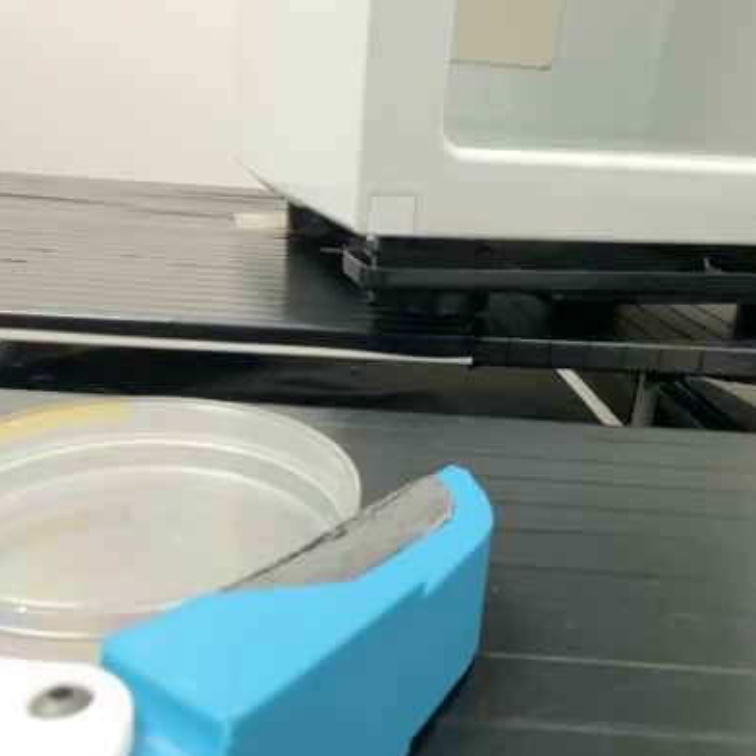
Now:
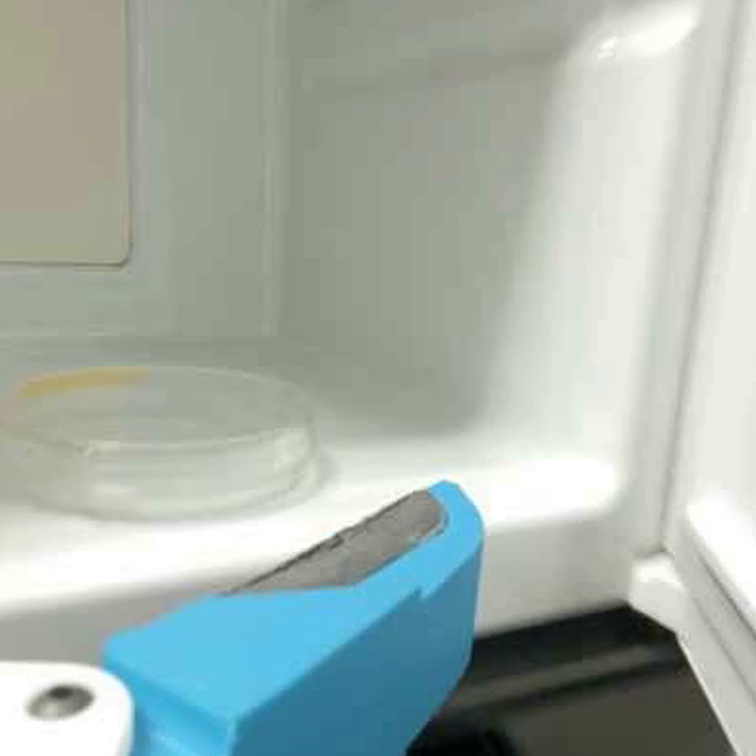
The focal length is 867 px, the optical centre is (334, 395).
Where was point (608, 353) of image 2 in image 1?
out of view
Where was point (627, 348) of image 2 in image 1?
out of view
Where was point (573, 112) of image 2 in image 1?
out of view
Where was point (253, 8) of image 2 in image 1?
out of view
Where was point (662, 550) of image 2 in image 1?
out of view
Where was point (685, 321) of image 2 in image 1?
out of view
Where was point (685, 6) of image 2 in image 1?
out of view
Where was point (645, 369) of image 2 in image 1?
out of view
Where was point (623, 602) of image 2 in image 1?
out of view
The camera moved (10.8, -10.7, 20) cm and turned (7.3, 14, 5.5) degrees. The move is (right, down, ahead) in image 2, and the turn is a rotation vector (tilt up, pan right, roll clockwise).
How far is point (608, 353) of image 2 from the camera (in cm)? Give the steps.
In image 1: out of view, so can't triangulate
Estimated depth ≈ 26.5 cm
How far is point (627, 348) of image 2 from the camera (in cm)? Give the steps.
In image 1: out of view, so can't triangulate
Estimated depth ≈ 25.7 cm
